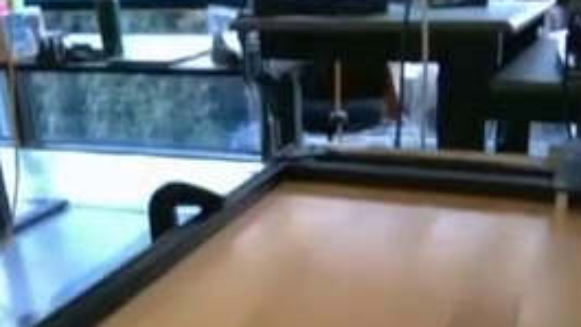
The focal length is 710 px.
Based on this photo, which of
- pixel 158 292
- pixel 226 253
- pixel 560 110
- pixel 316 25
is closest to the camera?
pixel 158 292

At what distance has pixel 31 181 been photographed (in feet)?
11.89

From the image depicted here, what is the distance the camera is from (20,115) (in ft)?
13.21

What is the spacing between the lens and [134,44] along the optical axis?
8.451 feet

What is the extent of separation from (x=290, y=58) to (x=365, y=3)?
145 millimetres

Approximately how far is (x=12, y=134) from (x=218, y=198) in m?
3.63

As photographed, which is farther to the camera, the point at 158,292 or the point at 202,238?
the point at 202,238

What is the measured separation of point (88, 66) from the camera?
2.18m

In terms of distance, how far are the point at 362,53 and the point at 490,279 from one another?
621 millimetres

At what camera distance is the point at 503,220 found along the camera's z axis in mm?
680

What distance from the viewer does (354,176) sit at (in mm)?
797

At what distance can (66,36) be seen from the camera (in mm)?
2594

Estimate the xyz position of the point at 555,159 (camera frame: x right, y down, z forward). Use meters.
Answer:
(0.293, -0.004, 0.776)

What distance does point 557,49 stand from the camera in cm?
116.4

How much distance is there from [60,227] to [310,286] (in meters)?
2.66

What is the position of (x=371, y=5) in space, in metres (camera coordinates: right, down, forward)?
(0.128, -0.242, 1.143)

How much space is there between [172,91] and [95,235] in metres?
1.00

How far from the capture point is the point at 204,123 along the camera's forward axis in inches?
143.55

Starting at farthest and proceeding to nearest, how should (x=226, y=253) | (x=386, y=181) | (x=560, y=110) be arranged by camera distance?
(x=560, y=110) → (x=386, y=181) → (x=226, y=253)

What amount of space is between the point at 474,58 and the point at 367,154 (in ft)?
0.99

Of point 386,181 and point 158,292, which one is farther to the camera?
point 386,181

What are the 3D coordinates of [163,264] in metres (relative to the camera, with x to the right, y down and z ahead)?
(-0.104, 0.084, 0.585)

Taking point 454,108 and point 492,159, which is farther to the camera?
point 454,108
